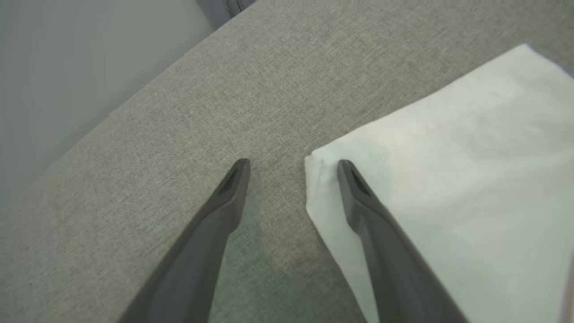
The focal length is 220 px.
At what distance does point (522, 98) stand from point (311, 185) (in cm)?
11.0

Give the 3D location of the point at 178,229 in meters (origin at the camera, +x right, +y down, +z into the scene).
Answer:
(-0.053, 0.037, 0.107)

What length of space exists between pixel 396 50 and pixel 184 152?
127mm

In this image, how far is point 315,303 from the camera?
0.091 metres

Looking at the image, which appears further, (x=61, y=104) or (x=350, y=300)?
(x=61, y=104)

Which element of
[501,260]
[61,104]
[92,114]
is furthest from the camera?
[92,114]

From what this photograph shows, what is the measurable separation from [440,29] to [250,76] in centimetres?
10.7

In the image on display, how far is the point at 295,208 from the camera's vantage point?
0.102m

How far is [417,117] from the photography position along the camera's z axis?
104mm

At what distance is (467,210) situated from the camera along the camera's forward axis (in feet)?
0.300

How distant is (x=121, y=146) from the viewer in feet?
0.424

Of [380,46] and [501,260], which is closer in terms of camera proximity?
[501,260]

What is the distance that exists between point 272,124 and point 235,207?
0.049 m

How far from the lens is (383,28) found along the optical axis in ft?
0.395

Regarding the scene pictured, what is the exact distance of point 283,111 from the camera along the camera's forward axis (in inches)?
4.54

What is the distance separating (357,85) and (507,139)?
73mm

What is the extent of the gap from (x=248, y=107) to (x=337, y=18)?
0.076m

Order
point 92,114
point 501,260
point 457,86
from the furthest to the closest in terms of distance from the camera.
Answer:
point 92,114
point 457,86
point 501,260

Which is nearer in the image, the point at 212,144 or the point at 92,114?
the point at 212,144

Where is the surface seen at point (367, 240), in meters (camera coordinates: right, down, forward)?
(0.028, 0.029, 0.074)

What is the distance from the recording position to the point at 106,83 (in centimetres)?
39.1

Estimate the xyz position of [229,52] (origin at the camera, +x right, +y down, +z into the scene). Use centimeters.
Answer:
(-3.5, -6.4, 13.6)

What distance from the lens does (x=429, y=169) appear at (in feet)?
0.321
